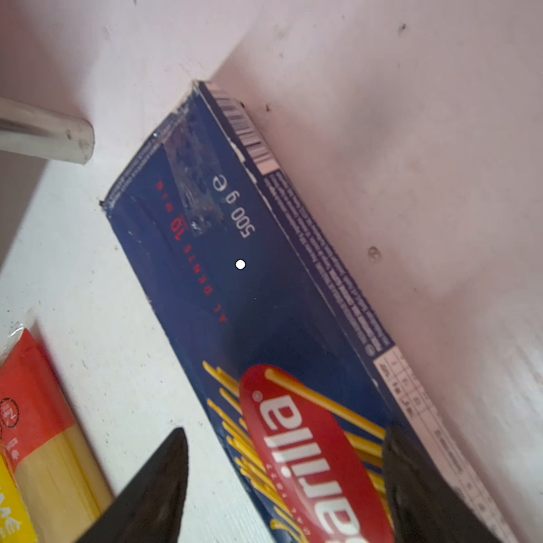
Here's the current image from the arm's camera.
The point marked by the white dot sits 10.8 centimeters from the camera.
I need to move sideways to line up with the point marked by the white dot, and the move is 1.7 centimeters left.
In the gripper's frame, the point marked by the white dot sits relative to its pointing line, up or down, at 4.2 centimeters up.
